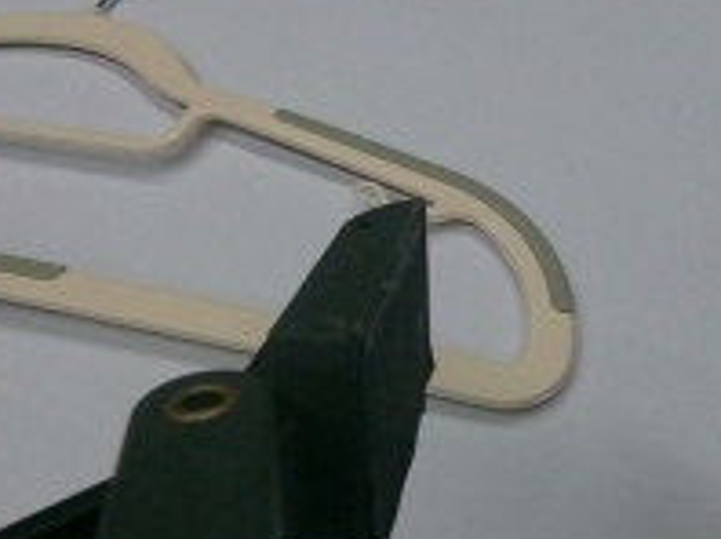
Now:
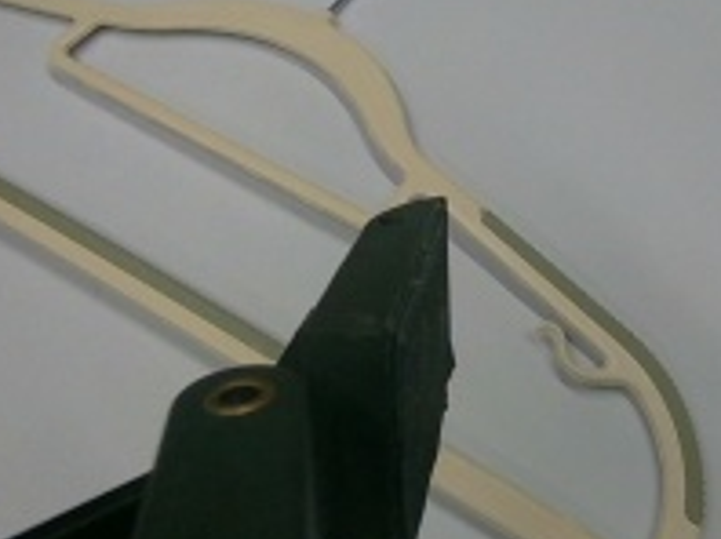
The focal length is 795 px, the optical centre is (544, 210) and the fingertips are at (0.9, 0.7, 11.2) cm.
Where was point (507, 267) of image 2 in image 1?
[312, 152]
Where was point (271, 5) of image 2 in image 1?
[28, 13]
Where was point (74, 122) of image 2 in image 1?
out of view
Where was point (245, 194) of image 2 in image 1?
[7, 160]
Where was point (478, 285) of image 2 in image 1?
[275, 174]
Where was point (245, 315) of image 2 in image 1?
[16, 253]
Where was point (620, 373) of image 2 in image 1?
[454, 207]
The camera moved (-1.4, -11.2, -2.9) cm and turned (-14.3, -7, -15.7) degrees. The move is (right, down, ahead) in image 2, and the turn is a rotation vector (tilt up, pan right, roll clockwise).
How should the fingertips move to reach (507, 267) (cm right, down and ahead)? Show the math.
Match in image 1: (312, 152)
Lens distortion: small
With the camera's turn undone = (312, 152) rotated by (14.3, 7, 15.7) degrees = (456, -100)
Shift in y = -100 - 267 = -367 px
Pixels from centre = -100 - 210 = -310 px
Depth = (focal length · move down - pixels from centre · move ahead) / shift = (795 · (-11.2) - (-310) · (-2.9)) / (-367) = (-8904 - 899) / (-367) = -9803 / (-367) = 26.7 cm
Right of the camera = (x - centre x) · depth / focal length = (507 - 544) · 26.7 / 795 = -1.2 cm
Down from the camera = (y - centre y) · depth / focal length = (267 - 210) · 26.7 / 795 = 1.9 cm
Offset = (right, down, depth) - fingertips = (-1.2, 1.9, 26.7) - (0.9, 0.7, 11.2) = (-2.1, 1.2, 15.5) cm
Would the fingertips close on that exact spot? no
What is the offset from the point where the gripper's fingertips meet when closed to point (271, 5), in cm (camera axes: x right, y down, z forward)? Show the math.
Match in image 1: (28, 13)
Lens distortion: small
With the camera's turn undone = (28, 13) rotated by (14.3, 7, 15.7) degrees = (206, -325)
Shift in y = -325 - 5 = -330 px
Pixels from centre = -325 - 210 = -535 px
Depth = (focal length · move down - pixels from centre · move ahead) / shift = (795 · (-11.2) - (-535) · (-2.9)) / (-330) = (-8904 - 1551.5) / (-330) = -10455.5 / (-330) = 31.7 cm
Right of the camera = (x - centre x) · depth / focal length = (271 - 544) · 31.7 / 795 = -10.9 cm
Down from the camera = (y - centre y) · depth / focal length = (5 - 210) · 31.7 / 795 = -8.2 cm
Offset = (right, down, depth) - fingertips = (-10.9, -8.2, 31.7) - (0.9, 0.7, 11.2) = (-11.8, -8.9, 20.5) cm
Would the fingertips close on that exact spot? no
